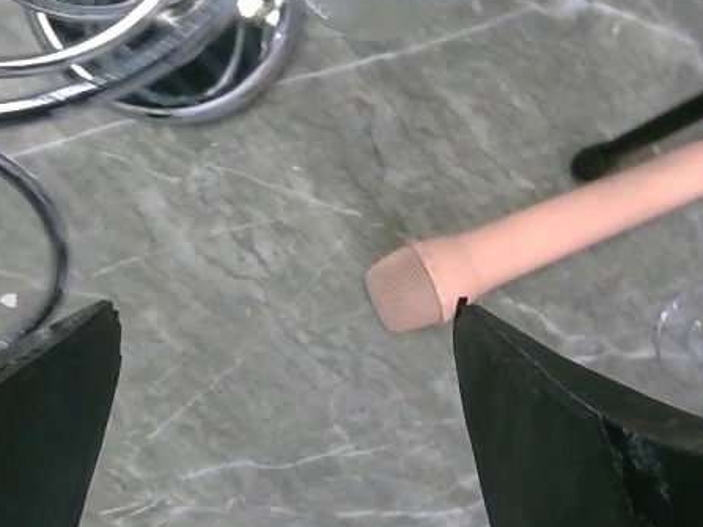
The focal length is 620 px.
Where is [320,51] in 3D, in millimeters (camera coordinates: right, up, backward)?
(-18, 118, -339)

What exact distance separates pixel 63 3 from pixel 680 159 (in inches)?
13.75

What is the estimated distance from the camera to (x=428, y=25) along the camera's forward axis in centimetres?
34.5

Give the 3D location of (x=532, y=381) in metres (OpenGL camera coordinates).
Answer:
(0.028, -0.018, -0.099)

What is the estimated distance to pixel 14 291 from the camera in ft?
1.125

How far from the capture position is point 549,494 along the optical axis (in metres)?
0.093

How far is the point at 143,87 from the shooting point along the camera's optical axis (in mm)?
323

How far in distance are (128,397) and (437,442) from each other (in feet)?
0.645

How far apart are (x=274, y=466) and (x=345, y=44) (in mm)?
259

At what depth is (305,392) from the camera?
15.13 inches

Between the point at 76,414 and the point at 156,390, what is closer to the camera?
the point at 76,414

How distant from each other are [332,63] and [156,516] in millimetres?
298

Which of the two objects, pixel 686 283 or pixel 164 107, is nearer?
pixel 164 107

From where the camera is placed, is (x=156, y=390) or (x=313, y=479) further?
(x=313, y=479)

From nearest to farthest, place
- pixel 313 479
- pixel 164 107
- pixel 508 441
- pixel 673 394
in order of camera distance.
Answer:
pixel 508 441
pixel 164 107
pixel 313 479
pixel 673 394

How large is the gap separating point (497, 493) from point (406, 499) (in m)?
0.315

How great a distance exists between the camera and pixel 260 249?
1.179 feet

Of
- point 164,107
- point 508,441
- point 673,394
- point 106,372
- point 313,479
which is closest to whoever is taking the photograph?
point 508,441

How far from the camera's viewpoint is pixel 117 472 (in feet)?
1.239

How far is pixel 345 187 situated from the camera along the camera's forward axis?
0.359 metres

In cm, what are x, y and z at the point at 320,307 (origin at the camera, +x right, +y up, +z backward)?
(-1.9, -2.6, -37.3)

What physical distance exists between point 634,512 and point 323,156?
0.301 m

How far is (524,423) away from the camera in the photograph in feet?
0.337
